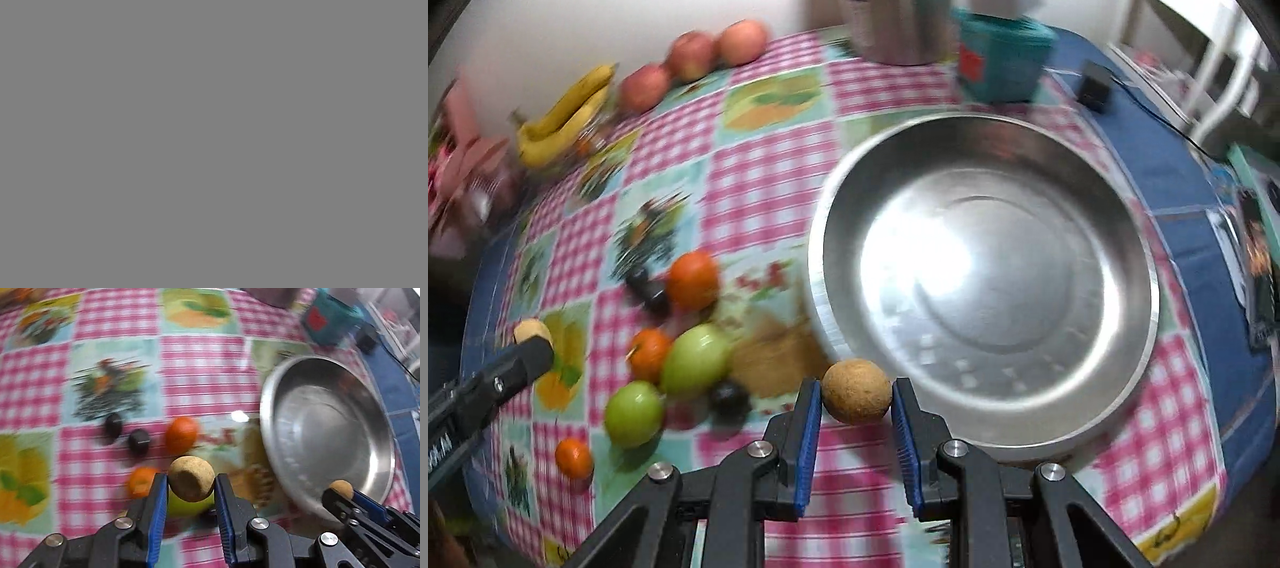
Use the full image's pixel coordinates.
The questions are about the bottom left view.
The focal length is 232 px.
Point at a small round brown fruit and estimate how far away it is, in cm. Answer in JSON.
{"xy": [191, 478], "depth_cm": 11.2}
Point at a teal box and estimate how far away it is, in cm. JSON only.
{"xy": [329, 323], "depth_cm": 29.7}
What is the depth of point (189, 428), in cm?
21.1
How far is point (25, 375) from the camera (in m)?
0.248
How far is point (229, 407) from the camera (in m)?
0.266
